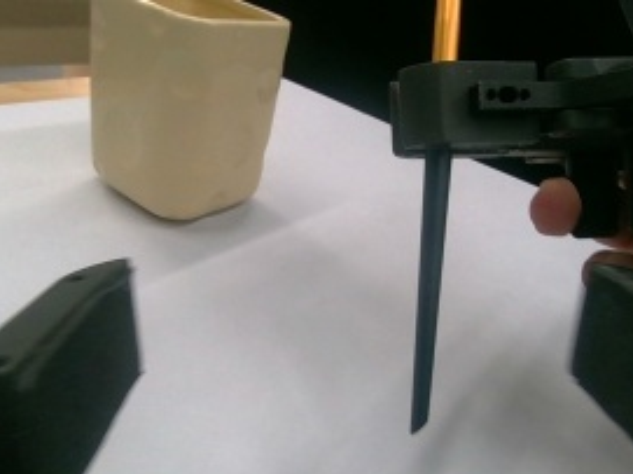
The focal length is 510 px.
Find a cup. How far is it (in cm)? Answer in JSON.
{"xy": [185, 52], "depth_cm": 23.2}
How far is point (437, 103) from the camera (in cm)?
13.6
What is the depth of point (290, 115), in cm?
48.8
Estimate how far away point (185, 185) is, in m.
0.272
